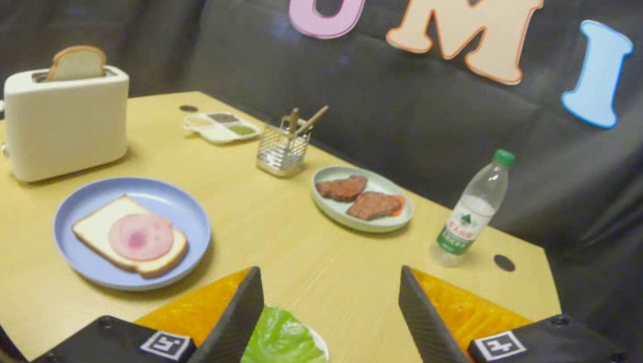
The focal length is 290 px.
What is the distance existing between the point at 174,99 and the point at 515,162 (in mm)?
1009

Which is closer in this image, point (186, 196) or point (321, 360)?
point (321, 360)

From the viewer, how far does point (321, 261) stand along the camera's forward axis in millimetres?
406

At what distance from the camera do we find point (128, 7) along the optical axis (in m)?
0.635

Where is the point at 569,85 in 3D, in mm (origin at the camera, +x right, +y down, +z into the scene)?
(607, -256, 494)

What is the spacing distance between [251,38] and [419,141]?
0.647 m

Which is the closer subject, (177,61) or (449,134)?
(449,134)

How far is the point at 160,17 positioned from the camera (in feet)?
2.490

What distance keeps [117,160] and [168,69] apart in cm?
65.2

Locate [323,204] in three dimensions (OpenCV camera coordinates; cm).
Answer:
(0.3, 4.4, 49.5)

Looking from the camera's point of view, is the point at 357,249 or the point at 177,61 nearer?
the point at 357,249

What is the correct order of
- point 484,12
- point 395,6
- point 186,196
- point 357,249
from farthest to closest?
point 395,6, point 484,12, point 357,249, point 186,196

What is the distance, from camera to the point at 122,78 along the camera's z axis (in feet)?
1.179

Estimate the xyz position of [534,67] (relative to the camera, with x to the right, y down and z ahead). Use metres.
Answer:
(0.512, -0.306, 0.523)

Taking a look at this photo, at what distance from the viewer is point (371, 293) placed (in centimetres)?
36.7

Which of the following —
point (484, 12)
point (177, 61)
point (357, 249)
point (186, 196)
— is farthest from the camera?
point (177, 61)

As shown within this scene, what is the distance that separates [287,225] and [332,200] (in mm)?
116

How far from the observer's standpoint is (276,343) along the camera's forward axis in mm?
260

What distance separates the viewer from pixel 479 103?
62.2 cm

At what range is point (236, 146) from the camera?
2.135ft

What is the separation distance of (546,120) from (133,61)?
1276 mm

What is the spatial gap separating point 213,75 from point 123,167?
621 millimetres

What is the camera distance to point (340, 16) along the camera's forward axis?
69.8 cm
